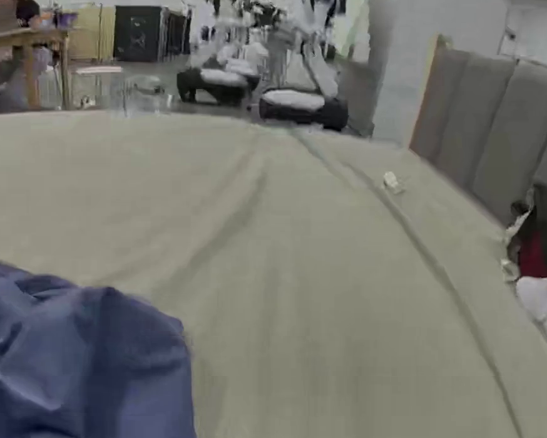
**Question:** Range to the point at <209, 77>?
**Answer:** Approximately 332cm.

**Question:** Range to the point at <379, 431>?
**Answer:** Approximately 21cm.

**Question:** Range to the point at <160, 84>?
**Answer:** Approximately 397cm.

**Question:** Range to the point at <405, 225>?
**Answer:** Approximately 52cm.

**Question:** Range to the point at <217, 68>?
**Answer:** Approximately 352cm.

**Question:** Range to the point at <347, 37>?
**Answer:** Approximately 307cm.

